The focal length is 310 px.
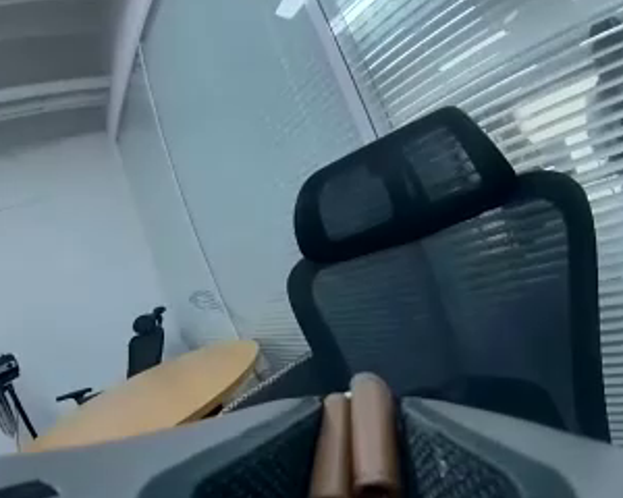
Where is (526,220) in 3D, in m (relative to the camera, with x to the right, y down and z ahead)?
(0.302, -0.039, 0.379)

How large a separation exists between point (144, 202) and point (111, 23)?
1.298m

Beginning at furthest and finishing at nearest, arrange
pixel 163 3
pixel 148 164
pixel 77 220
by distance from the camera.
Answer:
pixel 77 220 → pixel 148 164 → pixel 163 3

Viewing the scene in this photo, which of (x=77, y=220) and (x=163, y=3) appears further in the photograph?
(x=77, y=220)

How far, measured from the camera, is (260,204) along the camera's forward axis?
97.9cm

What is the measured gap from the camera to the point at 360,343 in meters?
0.545

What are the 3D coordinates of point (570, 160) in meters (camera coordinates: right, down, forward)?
(0.374, -0.129, 0.355)

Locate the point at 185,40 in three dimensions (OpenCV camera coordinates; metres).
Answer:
(-0.515, -0.806, 1.074)

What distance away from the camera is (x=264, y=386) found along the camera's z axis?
58.2 centimetres

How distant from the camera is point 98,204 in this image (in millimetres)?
2188

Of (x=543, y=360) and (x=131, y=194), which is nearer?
(x=543, y=360)

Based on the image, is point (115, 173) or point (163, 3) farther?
point (115, 173)

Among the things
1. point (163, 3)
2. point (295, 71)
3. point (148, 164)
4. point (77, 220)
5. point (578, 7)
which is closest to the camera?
point (578, 7)

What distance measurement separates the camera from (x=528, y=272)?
37.9 centimetres

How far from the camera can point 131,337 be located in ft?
7.042

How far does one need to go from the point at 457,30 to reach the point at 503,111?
6.28 inches

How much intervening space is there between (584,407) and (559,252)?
234 mm

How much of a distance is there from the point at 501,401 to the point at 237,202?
95.7 centimetres

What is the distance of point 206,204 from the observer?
126.7cm

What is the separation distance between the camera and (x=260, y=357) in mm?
1087

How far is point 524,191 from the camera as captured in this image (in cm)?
38.0

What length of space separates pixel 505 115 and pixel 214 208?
106.2cm

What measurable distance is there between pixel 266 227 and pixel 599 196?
2.811 ft
